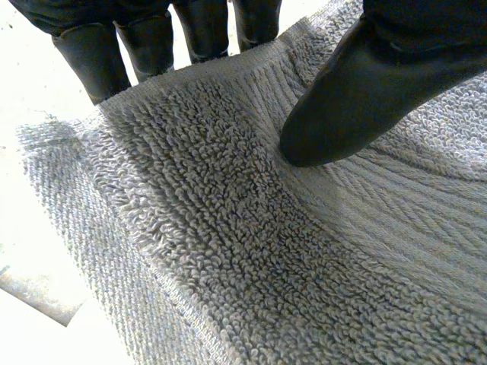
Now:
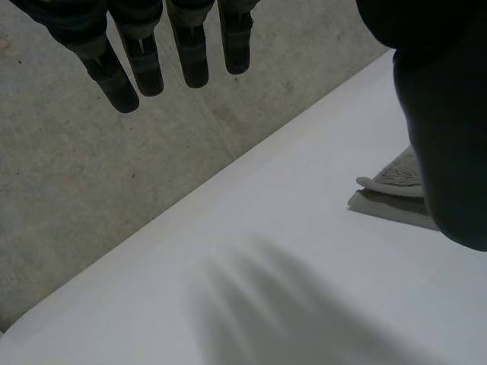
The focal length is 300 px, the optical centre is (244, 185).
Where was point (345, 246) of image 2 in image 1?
out of view
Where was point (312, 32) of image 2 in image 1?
out of view
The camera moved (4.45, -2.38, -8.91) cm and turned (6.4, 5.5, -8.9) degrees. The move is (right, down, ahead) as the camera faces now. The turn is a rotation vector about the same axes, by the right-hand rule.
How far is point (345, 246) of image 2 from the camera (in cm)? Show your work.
In image 1: out of view, so can't triangulate
Estimated depth ~ 23.8 cm
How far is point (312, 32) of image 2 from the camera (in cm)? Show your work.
In image 1: out of view, so can't triangulate
Estimated depth ~ 74.1 cm
